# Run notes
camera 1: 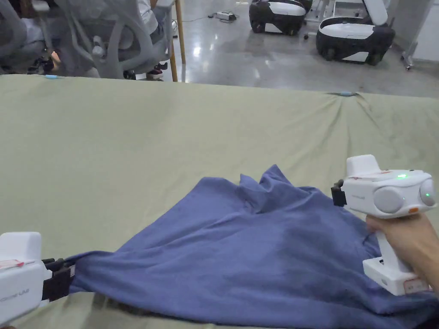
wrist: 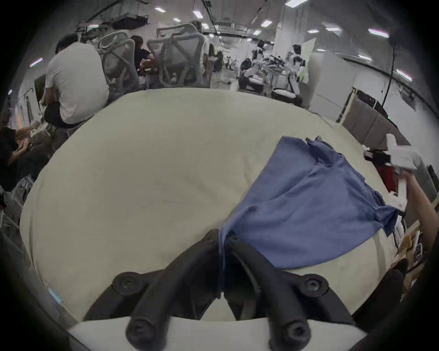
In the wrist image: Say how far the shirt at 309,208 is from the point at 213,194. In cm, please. 17.5
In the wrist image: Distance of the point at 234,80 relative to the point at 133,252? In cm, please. 469.3
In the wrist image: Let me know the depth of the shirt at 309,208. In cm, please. 18.9
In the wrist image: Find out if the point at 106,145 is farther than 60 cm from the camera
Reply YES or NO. NO
